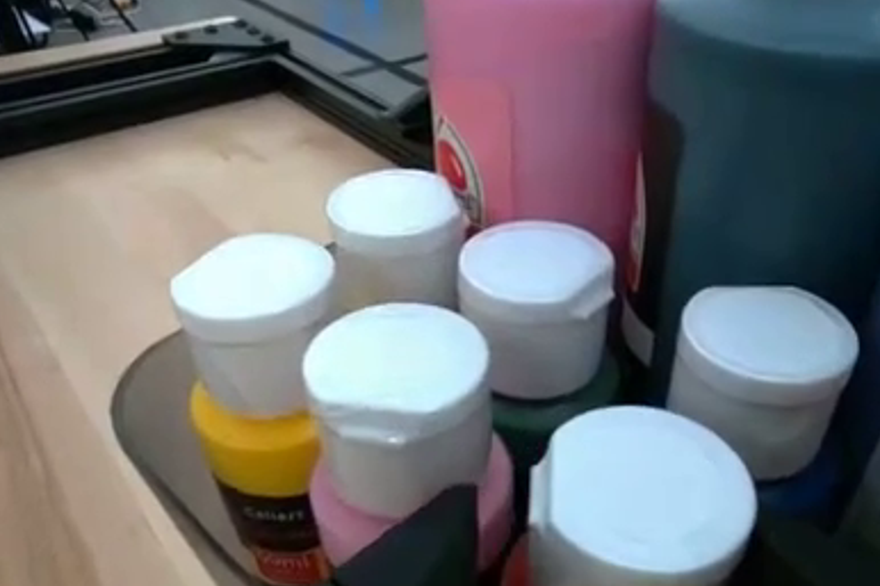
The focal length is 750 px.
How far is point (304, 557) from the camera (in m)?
0.141
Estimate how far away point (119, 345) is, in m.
0.273
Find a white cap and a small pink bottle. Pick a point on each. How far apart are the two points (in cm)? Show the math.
White cap: at (634, 521), depth ~ 8.9 cm
Small pink bottle: at (397, 422), depth ~ 9.5 cm
Gap in the image plane ~ 3.1 cm
Depth gap = 9.5 - 8.9 = 0.6 cm
Total distance = sqrt(gap in the image plane**2 + depth gap**2) = sqrt(3.1**2 + 0.6**2) = 3.2 cm
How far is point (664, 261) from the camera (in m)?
0.139
